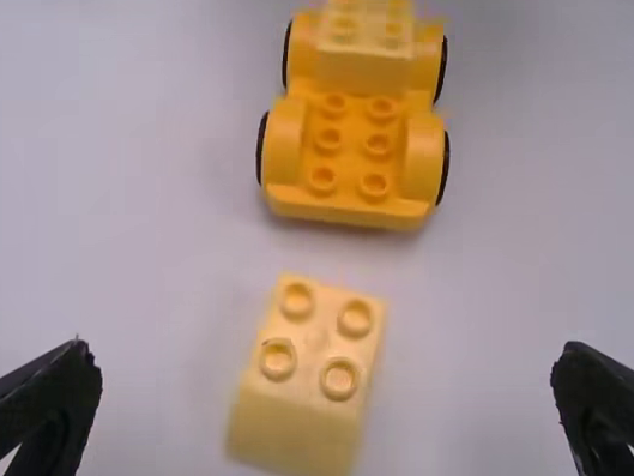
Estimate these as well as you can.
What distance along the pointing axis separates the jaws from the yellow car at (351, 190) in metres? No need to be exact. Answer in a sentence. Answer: It's 0.06 meters.
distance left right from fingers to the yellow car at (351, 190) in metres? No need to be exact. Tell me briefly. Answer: For the yellow car at (351, 190): 0.01 meters right.
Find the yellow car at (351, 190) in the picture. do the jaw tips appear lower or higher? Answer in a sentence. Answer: The jaw tips are lower in the picture.
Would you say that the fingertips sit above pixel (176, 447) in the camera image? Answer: Yes.
